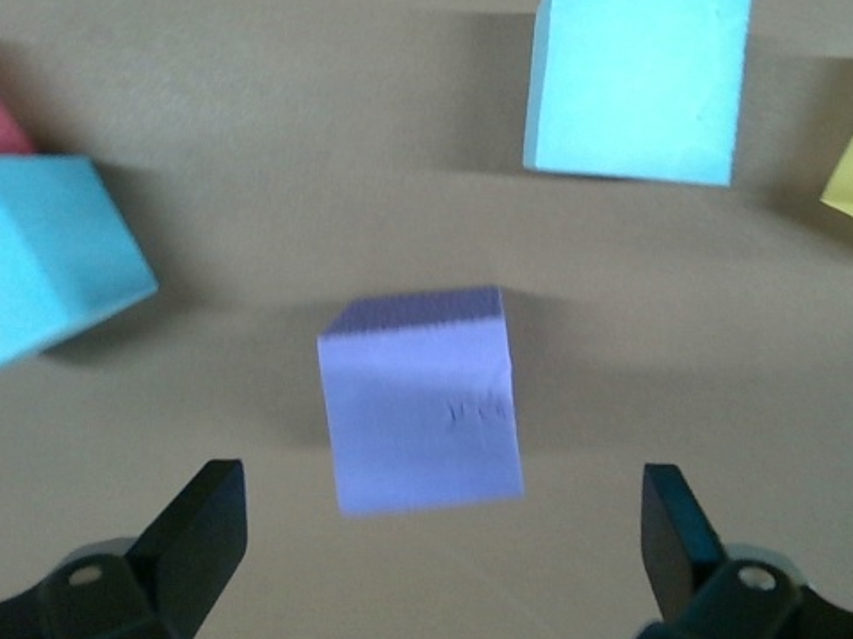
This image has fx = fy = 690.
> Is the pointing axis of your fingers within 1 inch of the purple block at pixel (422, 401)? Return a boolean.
true
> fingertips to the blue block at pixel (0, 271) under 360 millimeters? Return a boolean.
true
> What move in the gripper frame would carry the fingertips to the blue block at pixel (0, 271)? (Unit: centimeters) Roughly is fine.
It's 14 centimeters to the left, 5 centimeters up and 5 centimeters forward.
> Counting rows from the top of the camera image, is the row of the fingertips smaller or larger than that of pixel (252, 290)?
The row number is larger for the fingertips.
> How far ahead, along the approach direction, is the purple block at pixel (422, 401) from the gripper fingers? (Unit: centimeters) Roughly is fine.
About 5 centimeters, forward only.
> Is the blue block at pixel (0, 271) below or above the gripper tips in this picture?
In the picture, the blue block at pixel (0, 271) is above the gripper tips.
